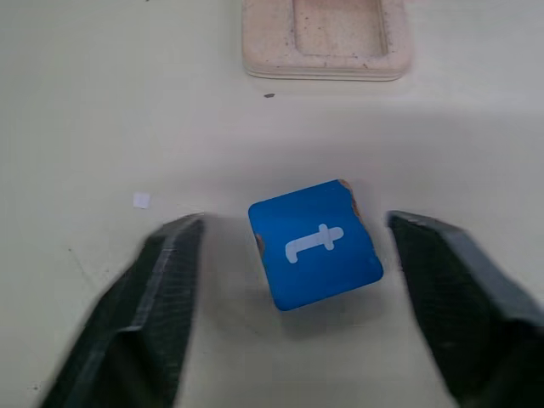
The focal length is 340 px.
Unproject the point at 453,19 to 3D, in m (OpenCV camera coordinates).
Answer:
(0.073, -0.072, 0.130)

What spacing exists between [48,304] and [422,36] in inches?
6.16

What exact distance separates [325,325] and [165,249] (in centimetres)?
5.2

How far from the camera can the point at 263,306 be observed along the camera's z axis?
9.8 centimetres

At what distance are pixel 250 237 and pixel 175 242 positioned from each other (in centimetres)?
3.0

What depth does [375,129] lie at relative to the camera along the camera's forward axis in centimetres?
11.5

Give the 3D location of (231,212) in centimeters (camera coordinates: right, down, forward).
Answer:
(-1.1, 0.3, 10.5)

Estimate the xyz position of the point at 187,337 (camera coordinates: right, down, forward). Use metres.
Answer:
(-0.019, 0.032, 0.080)

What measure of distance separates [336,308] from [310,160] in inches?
1.88

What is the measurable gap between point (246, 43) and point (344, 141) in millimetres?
48

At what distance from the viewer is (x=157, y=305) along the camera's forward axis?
0.064 meters

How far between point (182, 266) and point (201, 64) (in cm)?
7.4

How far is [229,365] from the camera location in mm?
91

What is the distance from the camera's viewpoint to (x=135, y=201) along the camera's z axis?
0.341 feet

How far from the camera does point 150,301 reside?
6.2 cm

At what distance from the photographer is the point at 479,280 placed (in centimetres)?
6.3

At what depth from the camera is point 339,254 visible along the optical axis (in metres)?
0.091

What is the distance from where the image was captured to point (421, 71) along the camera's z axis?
0.123 metres
